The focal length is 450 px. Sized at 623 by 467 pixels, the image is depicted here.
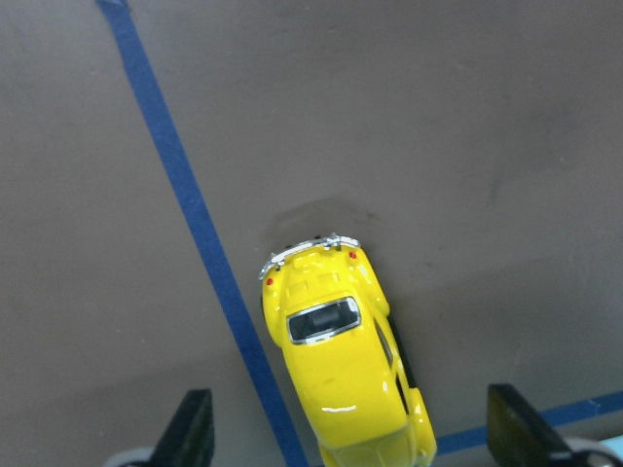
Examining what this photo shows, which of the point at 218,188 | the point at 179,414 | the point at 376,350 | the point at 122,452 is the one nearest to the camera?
the point at 179,414

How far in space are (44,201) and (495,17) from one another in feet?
0.61

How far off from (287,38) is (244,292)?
10.1 centimetres

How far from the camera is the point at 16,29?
166 millimetres

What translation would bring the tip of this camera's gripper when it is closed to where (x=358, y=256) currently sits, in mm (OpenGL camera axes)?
(5, 49, -12)

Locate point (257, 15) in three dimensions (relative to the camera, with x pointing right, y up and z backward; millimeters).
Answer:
(-20, 78, -162)

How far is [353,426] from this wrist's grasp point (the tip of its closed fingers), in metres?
0.01

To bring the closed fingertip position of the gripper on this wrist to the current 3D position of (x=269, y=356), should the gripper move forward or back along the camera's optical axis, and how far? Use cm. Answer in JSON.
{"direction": "forward", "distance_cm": 3.9}

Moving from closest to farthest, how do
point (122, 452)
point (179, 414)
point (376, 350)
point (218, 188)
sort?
point (179, 414), point (376, 350), point (218, 188), point (122, 452)

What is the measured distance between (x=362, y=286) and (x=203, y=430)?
71mm

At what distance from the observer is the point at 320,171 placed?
176 millimetres

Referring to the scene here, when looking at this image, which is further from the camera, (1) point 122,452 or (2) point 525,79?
(1) point 122,452

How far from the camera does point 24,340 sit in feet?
0.66

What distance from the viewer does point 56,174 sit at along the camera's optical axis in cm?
18.1

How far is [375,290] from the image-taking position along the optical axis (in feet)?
0.56

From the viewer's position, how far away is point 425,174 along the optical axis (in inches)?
6.86

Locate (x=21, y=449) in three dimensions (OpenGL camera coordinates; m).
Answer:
(-0.142, -0.106, -0.219)

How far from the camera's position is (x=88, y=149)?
17.7 cm

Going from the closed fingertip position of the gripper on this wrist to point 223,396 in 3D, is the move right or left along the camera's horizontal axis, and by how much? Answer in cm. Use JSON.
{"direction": "left", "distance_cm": 5.3}

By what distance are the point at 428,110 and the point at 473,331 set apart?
93 millimetres

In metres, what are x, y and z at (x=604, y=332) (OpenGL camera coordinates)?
(0.122, -0.041, -0.189)

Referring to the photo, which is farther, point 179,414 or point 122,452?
point 122,452

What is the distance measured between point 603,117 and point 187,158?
156mm

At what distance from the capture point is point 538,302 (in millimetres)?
186

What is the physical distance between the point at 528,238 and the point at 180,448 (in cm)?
14.5

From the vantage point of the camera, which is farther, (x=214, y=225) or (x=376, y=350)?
(x=214, y=225)

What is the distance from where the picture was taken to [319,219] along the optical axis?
0.18 meters
